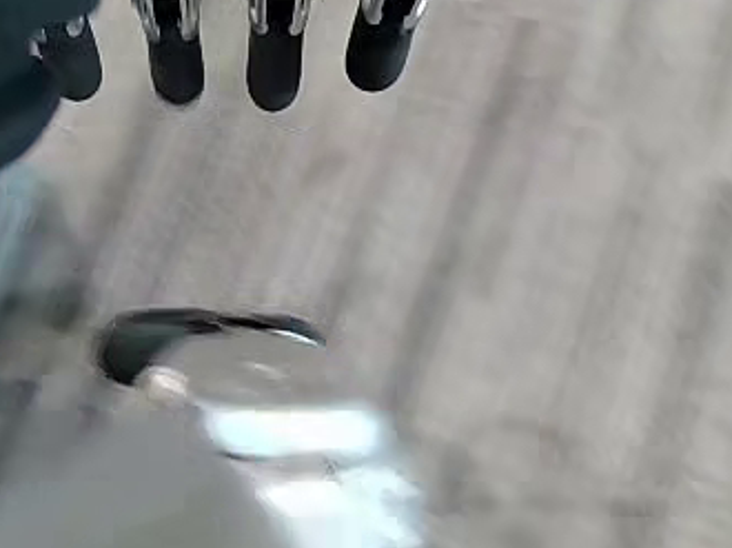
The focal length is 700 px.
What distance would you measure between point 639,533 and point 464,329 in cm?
18.6

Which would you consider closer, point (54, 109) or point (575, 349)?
point (54, 109)

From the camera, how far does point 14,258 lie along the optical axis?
1.634 ft

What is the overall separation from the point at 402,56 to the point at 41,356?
45.1cm

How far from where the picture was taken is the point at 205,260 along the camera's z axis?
54.3cm

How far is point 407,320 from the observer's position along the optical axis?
555 millimetres

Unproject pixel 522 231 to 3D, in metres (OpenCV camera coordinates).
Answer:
(0.116, -0.033, 0.574)

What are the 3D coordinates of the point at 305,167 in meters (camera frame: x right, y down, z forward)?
(-0.049, -0.086, 0.561)

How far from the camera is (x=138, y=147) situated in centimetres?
54.9

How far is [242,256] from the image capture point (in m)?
0.546

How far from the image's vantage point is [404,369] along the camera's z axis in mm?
551

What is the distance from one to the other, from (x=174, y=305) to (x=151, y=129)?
14.7 centimetres

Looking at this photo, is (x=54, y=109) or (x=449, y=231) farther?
(x=449, y=231)

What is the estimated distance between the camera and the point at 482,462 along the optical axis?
1.808 feet

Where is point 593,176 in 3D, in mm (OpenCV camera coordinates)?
(169, -75, 585)

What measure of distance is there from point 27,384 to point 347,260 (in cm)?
27.2

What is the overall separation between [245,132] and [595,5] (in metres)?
0.293

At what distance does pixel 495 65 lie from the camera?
1.930ft

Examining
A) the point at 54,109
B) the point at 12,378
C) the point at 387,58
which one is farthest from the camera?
the point at 12,378

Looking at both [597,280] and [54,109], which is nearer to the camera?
[54,109]

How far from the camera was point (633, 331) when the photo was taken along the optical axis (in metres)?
0.576

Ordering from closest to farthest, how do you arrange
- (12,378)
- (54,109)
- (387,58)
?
(54,109)
(387,58)
(12,378)

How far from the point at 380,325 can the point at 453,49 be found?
0.229 metres
